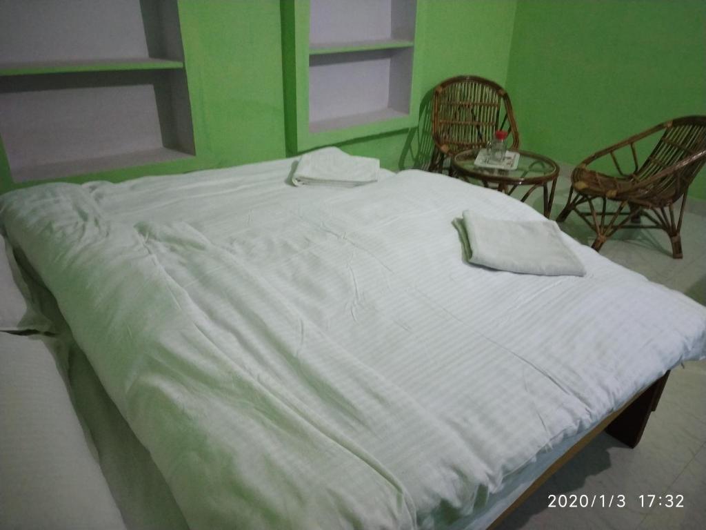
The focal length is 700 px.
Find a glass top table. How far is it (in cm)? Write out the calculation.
Location: (510, 179)
Opposite edges: (451, 165), (556, 181)
Span in pixels = √((556 − 451)² + (181 − 165)²) = 106 px
Physical span ≈ 49.1 cm
Distance = focal length × physical span ÷ span in pixels = 700 × 49.1 ÷ 106 = 324.2 cm
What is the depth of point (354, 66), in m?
3.592
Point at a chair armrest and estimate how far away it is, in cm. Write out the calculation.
Location: (620, 146)
Opposite edges: (581, 168), (671, 125)
Span in pixels = √((671 − 581)² + (168 − 125)²) = 100 px
Physical span ≈ 48.8 cm
Distance = focal length × physical span ÷ span in pixels = 700 × 48.8 ÷ 100 = 341.6 cm
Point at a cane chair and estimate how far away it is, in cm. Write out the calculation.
Location: (469, 117)
Opposite edges: (429, 168), (504, 90)
Span in pixels = √((504 − 429)² + (168 − 90)²) = 108 px
Physical span ≈ 60.3 cm
Distance = focal length × physical span ÷ span in pixels = 700 × 60.3 ÷ 108 = 390.8 cm
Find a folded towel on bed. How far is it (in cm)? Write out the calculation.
Location: (520, 246)
Opposite edges: (466, 232), (582, 263)
Span in pixels = √((582 − 466)² + (263 − 232)²) = 120 px
Physical span ≈ 38.5 cm
Distance = focal length × physical span ÷ span in pixels = 700 × 38.5 ÷ 120 = 224.6 cm
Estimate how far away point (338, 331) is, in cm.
193.2
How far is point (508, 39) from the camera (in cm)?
415.5
